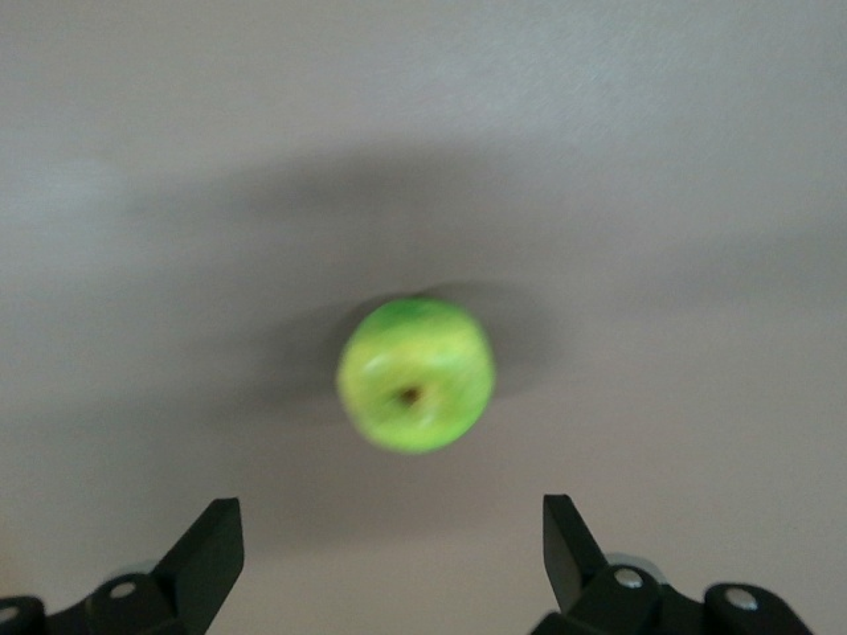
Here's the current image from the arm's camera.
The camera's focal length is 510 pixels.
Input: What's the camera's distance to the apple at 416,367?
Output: 26.0 cm
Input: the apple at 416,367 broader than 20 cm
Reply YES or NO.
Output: NO
